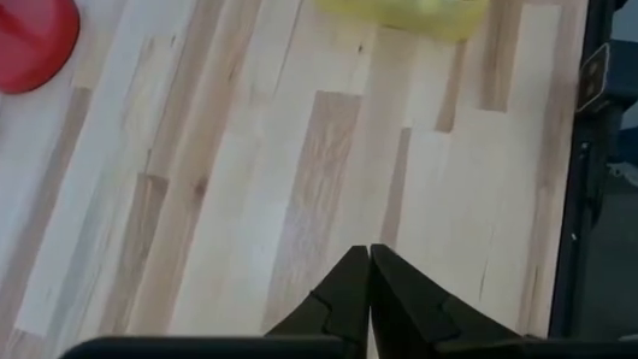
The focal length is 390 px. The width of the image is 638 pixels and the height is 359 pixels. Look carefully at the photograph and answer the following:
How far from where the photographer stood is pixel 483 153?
13.30 inches

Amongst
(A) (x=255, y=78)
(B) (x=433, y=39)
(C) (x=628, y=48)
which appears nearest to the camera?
(C) (x=628, y=48)

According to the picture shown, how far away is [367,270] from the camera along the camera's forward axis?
0.087 metres

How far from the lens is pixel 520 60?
1.154 ft

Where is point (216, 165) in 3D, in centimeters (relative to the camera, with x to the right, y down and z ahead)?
(-10.3, -1.4, 39.8)

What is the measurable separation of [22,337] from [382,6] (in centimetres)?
48.8

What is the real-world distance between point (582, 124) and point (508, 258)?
129mm

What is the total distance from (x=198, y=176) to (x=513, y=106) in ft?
1.007

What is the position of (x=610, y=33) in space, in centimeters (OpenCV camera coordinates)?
(26.1, -13.1, 34.0)

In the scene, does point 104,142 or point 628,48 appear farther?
point 104,142

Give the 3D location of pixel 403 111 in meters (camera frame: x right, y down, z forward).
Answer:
(0.080, -0.063, 0.365)

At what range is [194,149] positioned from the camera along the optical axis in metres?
0.408

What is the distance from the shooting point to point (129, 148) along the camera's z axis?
1.404 ft

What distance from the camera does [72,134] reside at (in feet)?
1.480

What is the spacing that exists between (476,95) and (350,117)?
0.116 m

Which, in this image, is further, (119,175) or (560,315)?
(119,175)

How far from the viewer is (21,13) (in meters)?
0.480

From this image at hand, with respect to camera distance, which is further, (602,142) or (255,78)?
(255,78)

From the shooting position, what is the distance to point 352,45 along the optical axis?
39.7 cm

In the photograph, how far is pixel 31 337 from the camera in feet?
1.300

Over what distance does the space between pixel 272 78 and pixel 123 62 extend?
18.8 cm

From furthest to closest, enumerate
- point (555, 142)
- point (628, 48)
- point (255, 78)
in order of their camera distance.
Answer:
point (255, 78)
point (555, 142)
point (628, 48)

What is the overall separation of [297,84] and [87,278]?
0.291 m
